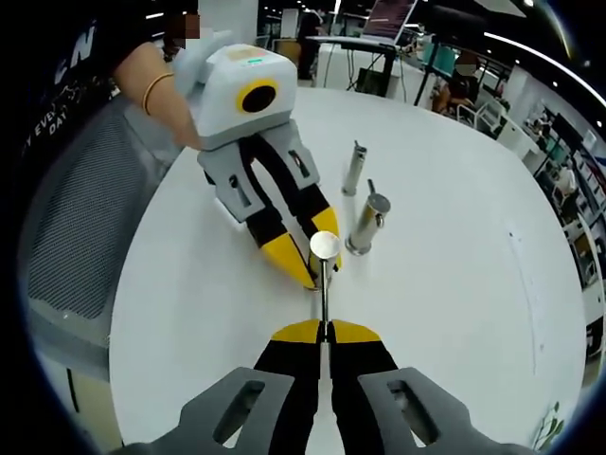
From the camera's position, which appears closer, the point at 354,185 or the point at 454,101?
the point at 354,185

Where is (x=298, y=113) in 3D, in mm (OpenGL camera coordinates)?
(-34, 238, -353)

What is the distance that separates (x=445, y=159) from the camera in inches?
12.54

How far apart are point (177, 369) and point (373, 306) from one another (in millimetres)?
190

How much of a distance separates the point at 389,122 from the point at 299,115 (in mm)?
195

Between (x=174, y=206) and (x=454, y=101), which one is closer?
(x=174, y=206)

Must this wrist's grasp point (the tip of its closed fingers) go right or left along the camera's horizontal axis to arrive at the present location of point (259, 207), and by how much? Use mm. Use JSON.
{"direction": "left", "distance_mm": 42}

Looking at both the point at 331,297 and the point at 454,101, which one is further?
the point at 454,101

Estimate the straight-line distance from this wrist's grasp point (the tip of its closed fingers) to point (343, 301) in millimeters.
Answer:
45

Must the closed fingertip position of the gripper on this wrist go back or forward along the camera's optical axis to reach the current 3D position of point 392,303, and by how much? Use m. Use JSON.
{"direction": "forward", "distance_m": 0.042}

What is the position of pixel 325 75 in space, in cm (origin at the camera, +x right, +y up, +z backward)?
(9.2, 152.0, -151.6)

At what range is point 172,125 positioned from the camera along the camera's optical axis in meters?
0.128

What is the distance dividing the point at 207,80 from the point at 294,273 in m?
0.137

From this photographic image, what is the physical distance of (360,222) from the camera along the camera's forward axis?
0.543ft

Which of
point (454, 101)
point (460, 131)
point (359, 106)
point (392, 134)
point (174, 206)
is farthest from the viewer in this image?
point (454, 101)

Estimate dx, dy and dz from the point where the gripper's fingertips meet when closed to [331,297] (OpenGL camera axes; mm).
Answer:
(10, 5, -43)

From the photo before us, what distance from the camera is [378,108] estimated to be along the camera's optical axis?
1.359 ft

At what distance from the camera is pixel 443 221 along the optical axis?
0.228 meters

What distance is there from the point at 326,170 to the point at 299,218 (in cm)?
12.9

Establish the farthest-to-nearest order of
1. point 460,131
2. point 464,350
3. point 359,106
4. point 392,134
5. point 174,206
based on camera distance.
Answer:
point 460,131 > point 359,106 > point 392,134 > point 174,206 > point 464,350

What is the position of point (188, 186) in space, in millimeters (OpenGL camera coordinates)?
(-171, 61, -227)

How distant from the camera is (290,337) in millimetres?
86

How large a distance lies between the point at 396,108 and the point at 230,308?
569 mm

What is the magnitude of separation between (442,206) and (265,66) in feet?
0.887

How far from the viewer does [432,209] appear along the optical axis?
0.781ft

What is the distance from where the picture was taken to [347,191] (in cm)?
23.1

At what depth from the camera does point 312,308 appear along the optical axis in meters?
0.161
